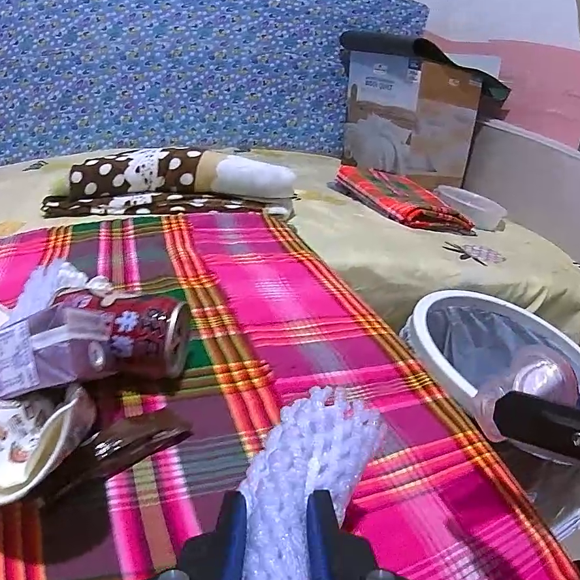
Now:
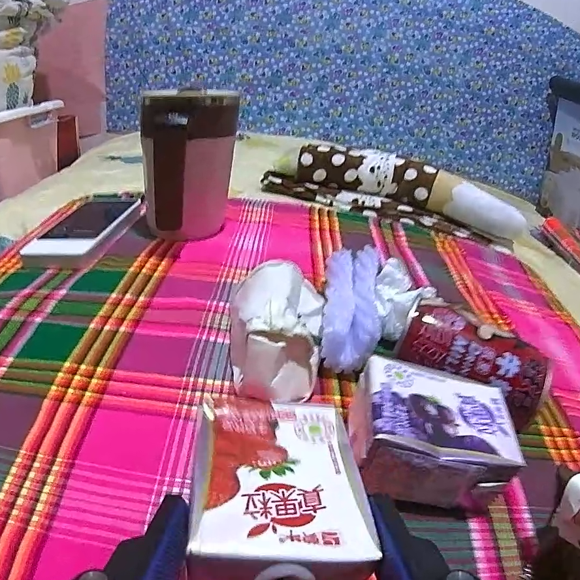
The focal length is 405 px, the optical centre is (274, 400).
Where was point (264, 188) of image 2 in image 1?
[45, 214]
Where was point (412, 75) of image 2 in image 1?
[197, 64]
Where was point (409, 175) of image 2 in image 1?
[173, 164]
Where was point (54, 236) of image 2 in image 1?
out of view
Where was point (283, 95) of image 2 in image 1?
[75, 113]
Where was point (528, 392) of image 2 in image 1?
[149, 338]
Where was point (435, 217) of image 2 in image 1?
[204, 197]
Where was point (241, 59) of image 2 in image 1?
[32, 88]
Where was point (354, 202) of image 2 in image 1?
[127, 205]
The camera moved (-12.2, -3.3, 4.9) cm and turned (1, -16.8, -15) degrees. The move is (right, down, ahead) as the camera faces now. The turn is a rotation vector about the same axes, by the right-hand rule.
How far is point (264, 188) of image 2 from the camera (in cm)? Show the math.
Same point in image 1: (45, 214)
Lens distortion: too large to triangulate
Estimated depth ~ 69.0 cm
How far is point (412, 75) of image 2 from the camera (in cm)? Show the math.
Same point in image 1: (197, 64)
Lens distortion: too large to triangulate
Estimated depth ~ 95.4 cm
